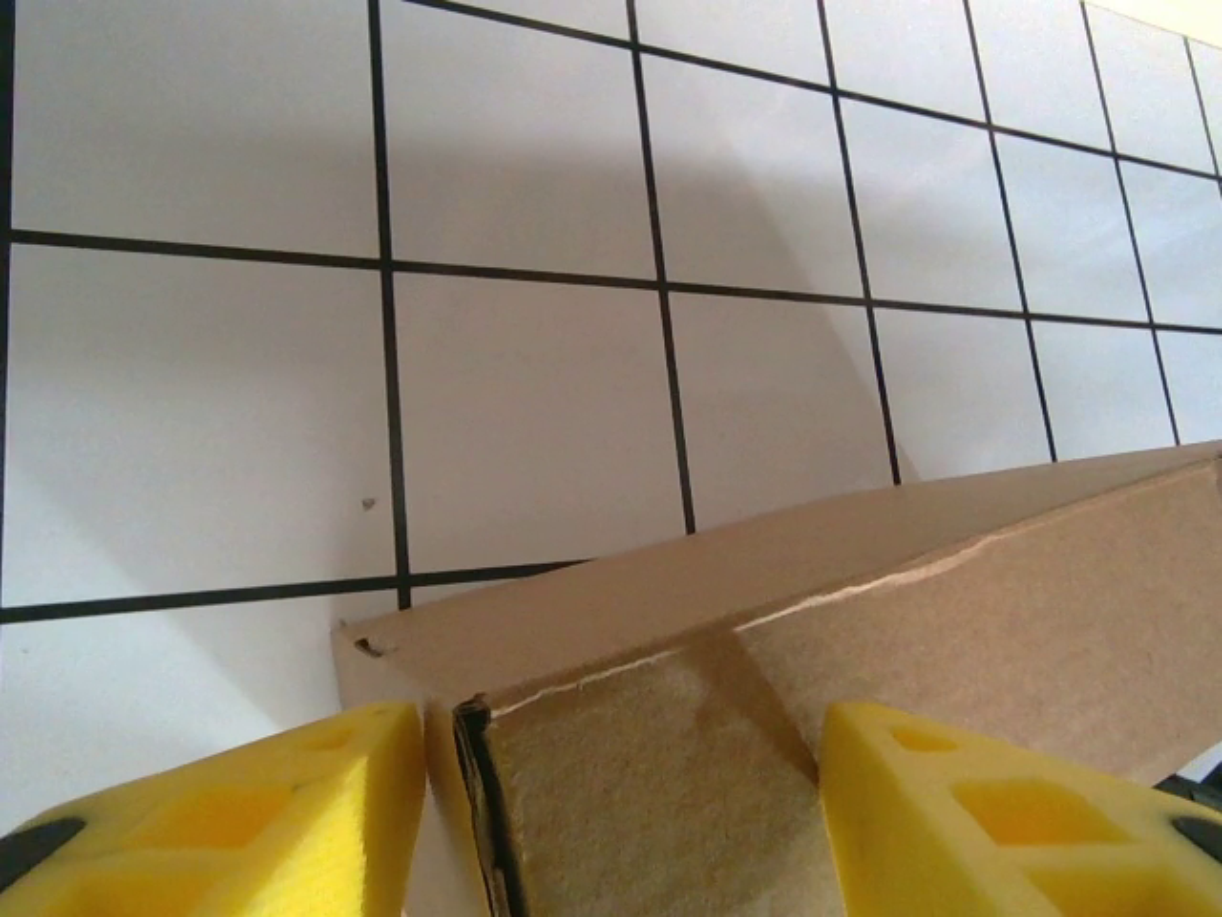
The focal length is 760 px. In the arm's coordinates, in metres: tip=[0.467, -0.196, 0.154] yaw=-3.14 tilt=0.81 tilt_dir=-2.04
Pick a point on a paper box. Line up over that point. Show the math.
Paper box: pixel (917, 631)
Where the gripper would land: (618, 737)
Gap right in the image: about 0.038 m
Gap up in the image: about 0.013 m
Image right, in the arm's axes = (cos(yaw), sin(yaw)) = (cos(-3.14), sin(-3.14)) = (-1.000, -0.002)
Image up, in the arm's axes = (-sin(yaw), cos(yaw)) = (0.002, -1.000)
Move = gap right * image right + gap up * image up = 0.038 * (-1.000, -0.002) + 0.013 * (0.002, -1.000) = (-0.038, -0.013) m
Goal = tip + move = (0.467, -0.196) + (-0.038, -0.013) = (0.429, -0.209) m
Length of the move = sqrt((-0.038)^2 + (-0.013)^2) = 0.040 m
Lined up already (within 0.02 m)? 0.040 >= 0.02, so no
